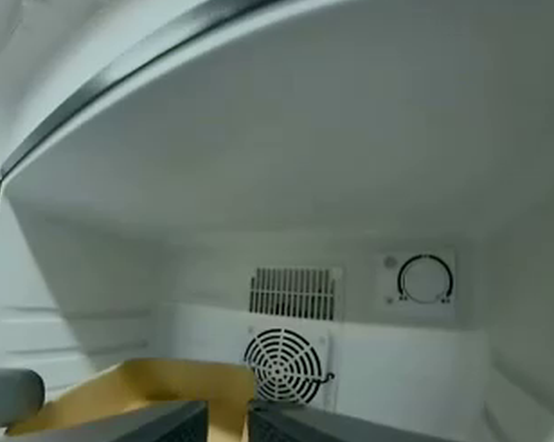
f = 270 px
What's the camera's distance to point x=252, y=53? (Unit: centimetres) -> ~7.6 centimeters
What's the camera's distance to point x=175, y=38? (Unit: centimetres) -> ~8.4 centimeters
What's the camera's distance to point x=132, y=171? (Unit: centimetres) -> ~14.2 centimeters
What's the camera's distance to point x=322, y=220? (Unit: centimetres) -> ~20.2 centimeters
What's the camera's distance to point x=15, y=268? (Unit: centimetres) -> ~16.5 centimeters
